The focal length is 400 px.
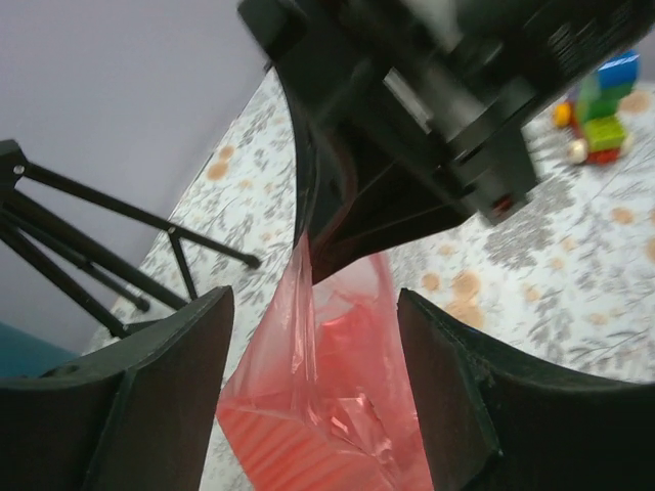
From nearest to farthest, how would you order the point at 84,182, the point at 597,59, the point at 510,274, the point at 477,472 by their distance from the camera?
the point at 477,472
the point at 597,59
the point at 510,274
the point at 84,182

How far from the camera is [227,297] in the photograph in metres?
0.140

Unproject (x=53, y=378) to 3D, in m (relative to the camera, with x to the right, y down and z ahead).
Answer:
(-0.042, 0.021, 0.063)

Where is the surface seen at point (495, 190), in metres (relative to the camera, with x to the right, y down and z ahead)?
(0.055, -0.018, 0.124)

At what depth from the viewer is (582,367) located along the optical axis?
383mm

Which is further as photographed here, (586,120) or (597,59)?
(586,120)

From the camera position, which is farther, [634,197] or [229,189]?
[229,189]

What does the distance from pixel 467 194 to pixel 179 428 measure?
0.338 ft

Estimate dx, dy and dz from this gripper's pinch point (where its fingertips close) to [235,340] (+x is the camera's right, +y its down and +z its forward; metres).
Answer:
(-0.104, 0.097, 0.357)

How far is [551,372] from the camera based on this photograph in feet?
0.239

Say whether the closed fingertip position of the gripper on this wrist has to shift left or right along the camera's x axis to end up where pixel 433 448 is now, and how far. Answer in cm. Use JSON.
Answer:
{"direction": "right", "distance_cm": 3.2}

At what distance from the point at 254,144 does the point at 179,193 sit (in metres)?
0.152

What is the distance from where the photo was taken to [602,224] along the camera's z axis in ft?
1.453

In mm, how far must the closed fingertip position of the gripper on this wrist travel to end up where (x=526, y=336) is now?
345

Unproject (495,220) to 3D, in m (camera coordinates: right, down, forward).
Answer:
(0.062, -0.010, 0.141)

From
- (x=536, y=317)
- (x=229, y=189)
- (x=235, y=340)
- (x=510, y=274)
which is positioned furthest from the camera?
(x=229, y=189)

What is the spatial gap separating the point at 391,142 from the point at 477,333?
0.170ft

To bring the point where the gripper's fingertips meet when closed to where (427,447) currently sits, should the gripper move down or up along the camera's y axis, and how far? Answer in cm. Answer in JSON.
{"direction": "down", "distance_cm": 3.8}

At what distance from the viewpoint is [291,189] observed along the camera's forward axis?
1.978 feet

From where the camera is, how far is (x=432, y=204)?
14.3 centimetres

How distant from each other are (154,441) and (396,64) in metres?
0.095

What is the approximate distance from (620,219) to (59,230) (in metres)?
0.562

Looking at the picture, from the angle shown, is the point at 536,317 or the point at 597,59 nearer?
the point at 597,59

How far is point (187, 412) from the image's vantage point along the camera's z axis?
0.100 meters

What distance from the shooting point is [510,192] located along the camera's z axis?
0.127 metres

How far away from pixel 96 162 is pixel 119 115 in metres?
0.074

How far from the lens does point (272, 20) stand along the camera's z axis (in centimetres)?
9.0
